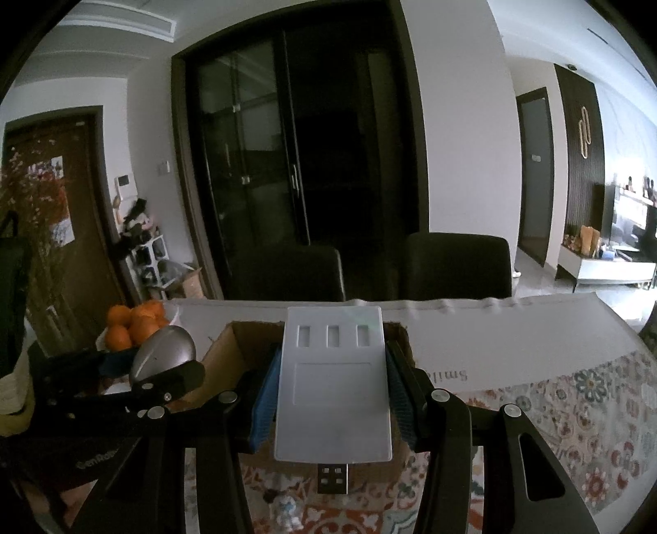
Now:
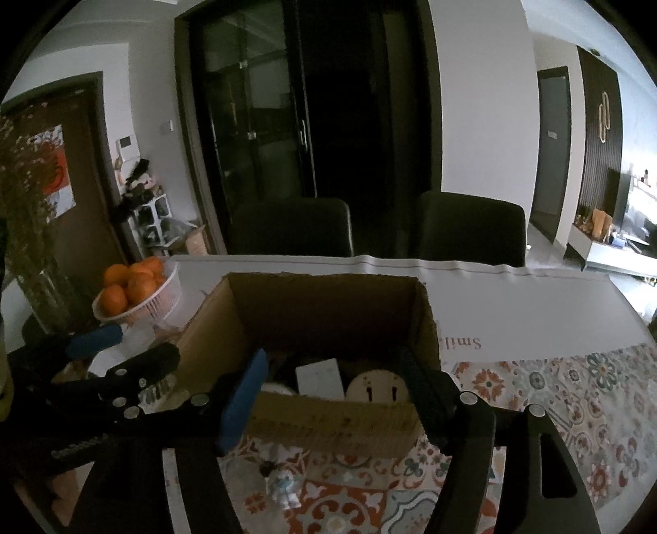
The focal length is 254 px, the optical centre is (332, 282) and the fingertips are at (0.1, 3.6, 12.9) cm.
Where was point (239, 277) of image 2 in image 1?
[241, 325]
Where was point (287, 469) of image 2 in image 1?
[289, 495]
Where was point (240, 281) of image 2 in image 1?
[243, 329]
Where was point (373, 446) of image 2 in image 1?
[367, 471]
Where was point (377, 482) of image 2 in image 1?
[373, 504]
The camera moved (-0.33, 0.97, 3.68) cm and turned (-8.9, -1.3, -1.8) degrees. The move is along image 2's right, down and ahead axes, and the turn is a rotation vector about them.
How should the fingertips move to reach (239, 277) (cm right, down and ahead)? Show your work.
Match in image 1: (241, 325)
Lens distortion: small
With the camera's turn undone = (241, 325) rotated by (8.9, 1.3, 1.8) degrees = (248, 282)
Shift in x = 248 - 239 = 9 px, too small to triangulate
Depth ≈ 29.5 cm
Right of the camera ≈ -11.4 cm
Down from the camera ≈ -0.6 cm
From the fingertips = (right, down, depth) - fingertips = (-11.4, -0.6, 29.5) - (0.1, 3.6, 12.9) = (-11.5, -4.2, 16.6) cm
Between the fingers? no
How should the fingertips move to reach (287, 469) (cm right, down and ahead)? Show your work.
Match in image 1: (289, 495)
Lens distortion: too large to triangulate
Depth ≈ 23.1 cm
Right of the camera ≈ -5.2 cm
Down from the camera ≈ 21.4 cm
From the fingertips = (right, down, depth) - fingertips = (-5.2, 21.4, 23.1) - (0.1, 3.6, 12.9) = (-5.3, 17.8, 10.2) cm
Between the fingers? no
